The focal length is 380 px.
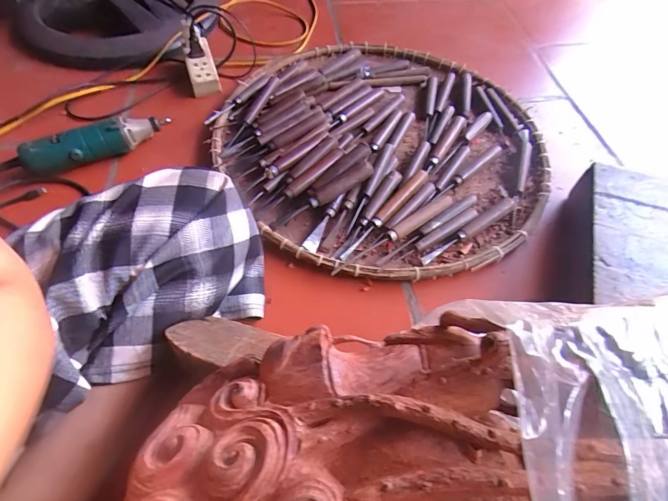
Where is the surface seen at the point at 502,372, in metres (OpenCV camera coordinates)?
(0.086, 0.062, 0.193)

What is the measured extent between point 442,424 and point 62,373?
0.294 m

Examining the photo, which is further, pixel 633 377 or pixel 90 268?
pixel 90 268

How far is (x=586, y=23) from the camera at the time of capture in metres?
0.890

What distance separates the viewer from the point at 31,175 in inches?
21.64

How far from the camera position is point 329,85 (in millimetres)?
681

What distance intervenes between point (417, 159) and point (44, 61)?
0.706 meters

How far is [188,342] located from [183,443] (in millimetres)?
123

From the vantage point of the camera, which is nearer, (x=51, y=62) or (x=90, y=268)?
(x=90, y=268)

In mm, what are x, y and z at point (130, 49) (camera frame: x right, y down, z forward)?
(-388, -385, 724)

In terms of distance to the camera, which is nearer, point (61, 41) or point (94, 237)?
point (94, 237)

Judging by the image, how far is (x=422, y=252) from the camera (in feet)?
1.654

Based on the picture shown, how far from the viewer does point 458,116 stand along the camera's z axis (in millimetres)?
638

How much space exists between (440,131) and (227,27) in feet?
1.560

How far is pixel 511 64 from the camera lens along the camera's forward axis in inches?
31.96

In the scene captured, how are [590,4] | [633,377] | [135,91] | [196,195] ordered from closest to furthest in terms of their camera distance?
1. [633,377]
2. [196,195]
3. [135,91]
4. [590,4]

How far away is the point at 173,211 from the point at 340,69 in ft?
1.619

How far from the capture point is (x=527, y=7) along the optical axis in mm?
902

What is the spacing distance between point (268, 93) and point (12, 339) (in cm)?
54.5

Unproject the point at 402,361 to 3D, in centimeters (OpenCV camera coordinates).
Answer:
(4.4, 7.0, 24.1)

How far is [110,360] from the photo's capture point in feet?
1.104

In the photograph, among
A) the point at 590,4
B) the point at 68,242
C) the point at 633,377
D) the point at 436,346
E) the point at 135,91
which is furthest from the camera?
the point at 590,4

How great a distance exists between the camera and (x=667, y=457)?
0.163 metres
